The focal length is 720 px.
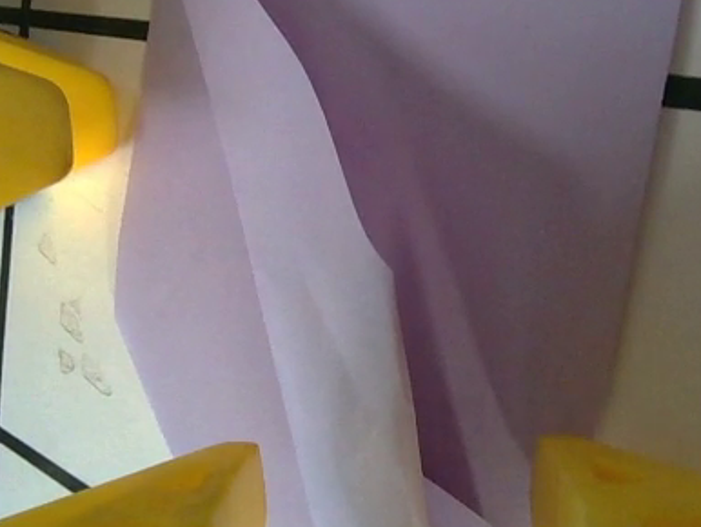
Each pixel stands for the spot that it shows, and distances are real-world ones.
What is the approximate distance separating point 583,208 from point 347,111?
40 millimetres

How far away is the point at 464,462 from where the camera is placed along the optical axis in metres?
0.107

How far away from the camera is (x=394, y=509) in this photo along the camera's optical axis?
10.9 cm

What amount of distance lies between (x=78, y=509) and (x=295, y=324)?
49 mm

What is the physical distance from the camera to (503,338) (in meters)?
0.102

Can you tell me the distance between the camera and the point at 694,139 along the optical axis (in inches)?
3.31

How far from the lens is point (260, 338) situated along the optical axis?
128 millimetres

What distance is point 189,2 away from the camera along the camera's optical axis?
13.0cm

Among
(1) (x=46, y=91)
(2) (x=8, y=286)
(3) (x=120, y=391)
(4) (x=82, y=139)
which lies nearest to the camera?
(1) (x=46, y=91)

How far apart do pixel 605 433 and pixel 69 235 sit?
0.385 feet

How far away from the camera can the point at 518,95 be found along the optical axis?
96mm

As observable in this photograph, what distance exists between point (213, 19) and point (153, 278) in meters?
0.052

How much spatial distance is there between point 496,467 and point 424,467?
1.2 cm

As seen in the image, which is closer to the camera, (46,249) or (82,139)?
(82,139)

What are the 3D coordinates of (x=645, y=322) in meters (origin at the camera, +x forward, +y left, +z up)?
(0.090, -0.037, -0.007)

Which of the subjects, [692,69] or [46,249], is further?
[46,249]

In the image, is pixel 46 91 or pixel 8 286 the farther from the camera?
pixel 8 286

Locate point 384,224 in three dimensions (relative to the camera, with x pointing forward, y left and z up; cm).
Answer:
(11.1, -0.5, 0.6)

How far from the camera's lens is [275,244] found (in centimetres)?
12.1

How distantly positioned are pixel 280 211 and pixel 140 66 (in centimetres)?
4.7

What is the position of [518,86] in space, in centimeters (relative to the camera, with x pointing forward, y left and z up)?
(9.6, -2.3, 2.4)

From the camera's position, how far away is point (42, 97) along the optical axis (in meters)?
0.106

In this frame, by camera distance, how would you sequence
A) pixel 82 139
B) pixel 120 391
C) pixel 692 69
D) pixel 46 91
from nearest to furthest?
pixel 692 69
pixel 46 91
pixel 82 139
pixel 120 391
